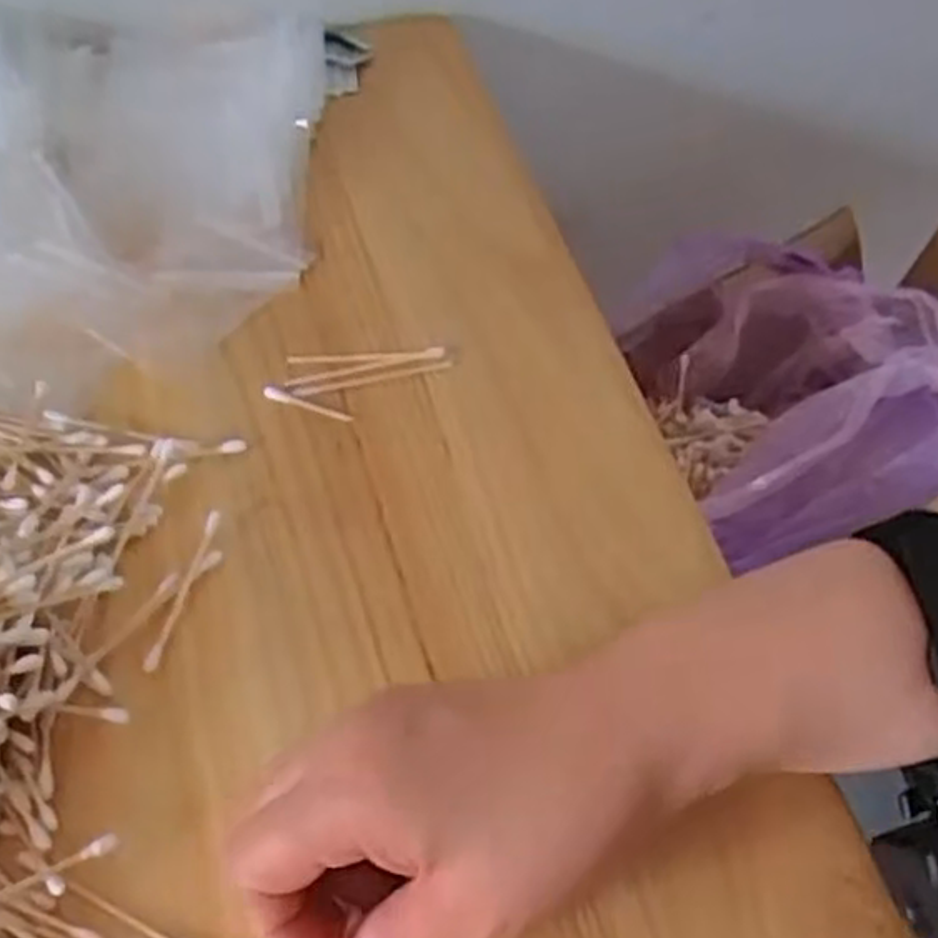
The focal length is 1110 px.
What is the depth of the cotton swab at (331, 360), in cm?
47.8
